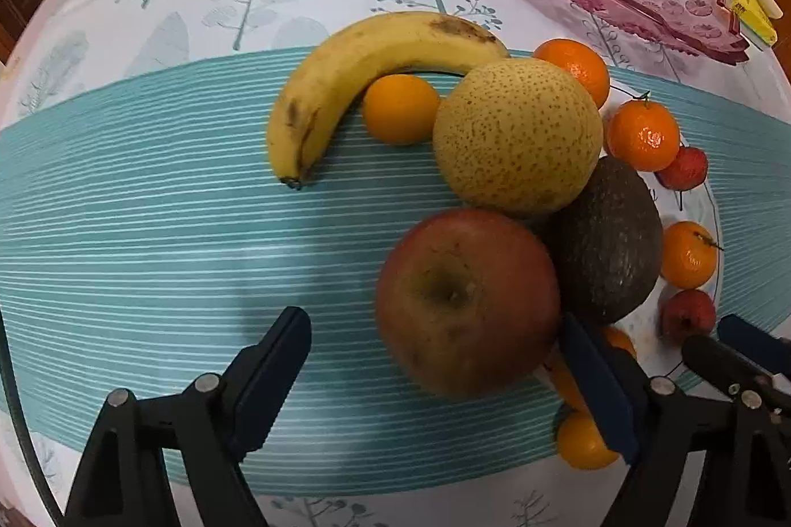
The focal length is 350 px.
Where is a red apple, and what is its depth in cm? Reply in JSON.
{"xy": [466, 290], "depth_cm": 10.0}
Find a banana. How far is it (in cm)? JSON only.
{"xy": [377, 45], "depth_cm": 14.6}
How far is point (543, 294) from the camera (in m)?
0.105
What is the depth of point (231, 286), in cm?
13.5
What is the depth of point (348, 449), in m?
0.125
